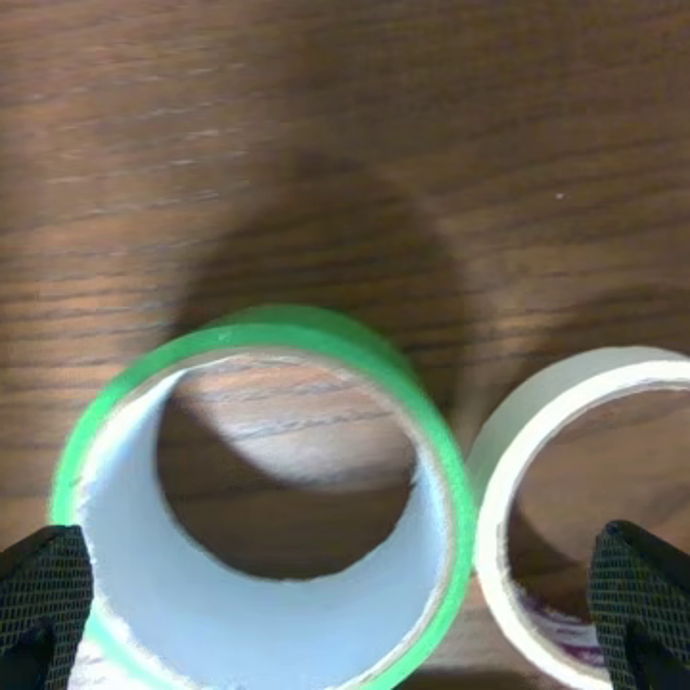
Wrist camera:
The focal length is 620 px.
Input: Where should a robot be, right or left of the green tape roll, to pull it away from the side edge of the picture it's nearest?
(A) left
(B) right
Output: (B) right
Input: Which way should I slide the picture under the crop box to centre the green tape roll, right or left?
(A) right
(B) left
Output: (A) right
